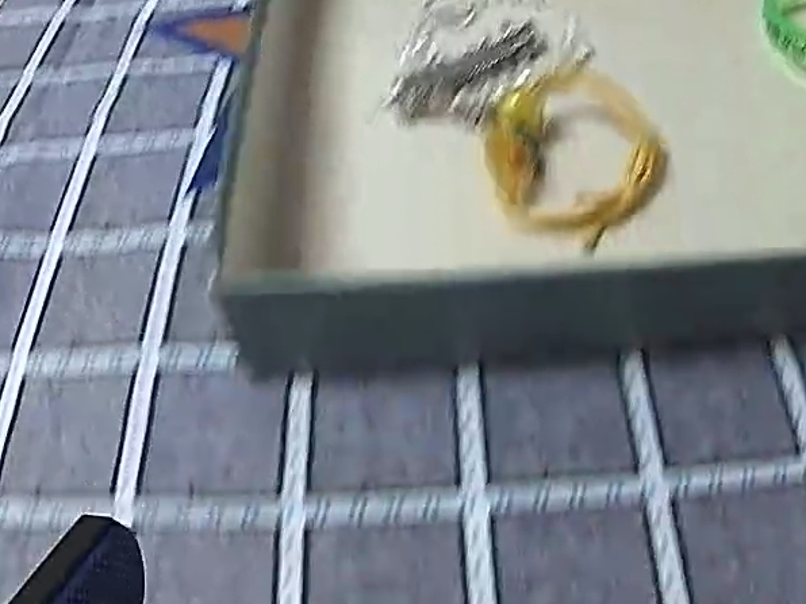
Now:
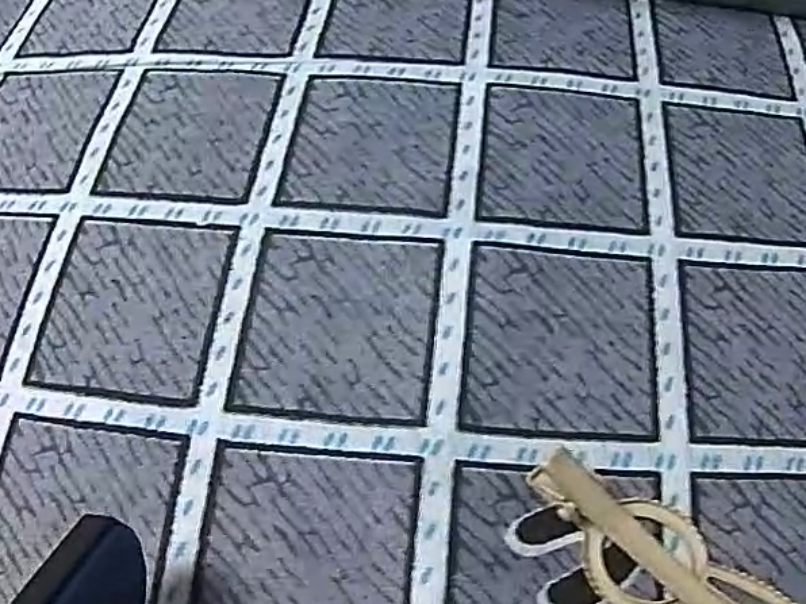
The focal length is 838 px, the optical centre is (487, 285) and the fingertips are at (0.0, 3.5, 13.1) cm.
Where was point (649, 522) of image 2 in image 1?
out of view
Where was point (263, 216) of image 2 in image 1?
out of view
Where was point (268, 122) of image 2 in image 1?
[274, 590]
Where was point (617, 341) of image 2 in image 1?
out of view
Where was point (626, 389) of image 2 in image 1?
out of view
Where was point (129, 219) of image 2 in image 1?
out of view
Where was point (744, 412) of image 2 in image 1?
out of view
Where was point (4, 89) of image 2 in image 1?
out of view
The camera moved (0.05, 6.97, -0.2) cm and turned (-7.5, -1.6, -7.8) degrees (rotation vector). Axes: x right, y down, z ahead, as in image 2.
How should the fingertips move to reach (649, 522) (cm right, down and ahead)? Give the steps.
Match in image 1: out of view, so can't triangulate
Depth ≈ 13.0 cm
Right of the camera ≈ 2.6 cm
Down from the camera ≈ 3.8 cm
From the fingertips = (right, down, depth) - fingertips = (2.6, 3.8, 13.0) - (0.0, 3.5, 13.1) = (2.6, 0.3, -0.1) cm
Between the fingers? maybe
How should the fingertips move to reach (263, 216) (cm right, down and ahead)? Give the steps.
Match in image 1: out of view, so can't triangulate
Depth ≈ 15.8 cm
Right of the camera = (x - centre x) × depth / focal length = (263 - 487) × 15.8 / 838 = -4.2 cm
Down from the camera = (y - centre y) × depth / focal length = (216 - 285) × 15.8 / 838 = -1.3 cm
From the fingertips = (right, down, depth) - fingertips = (-4.2, -1.3, 15.8) - (0.0, 3.5, 13.1) = (-4.2, -4.8, 2.7) cm
Between the fingers? no
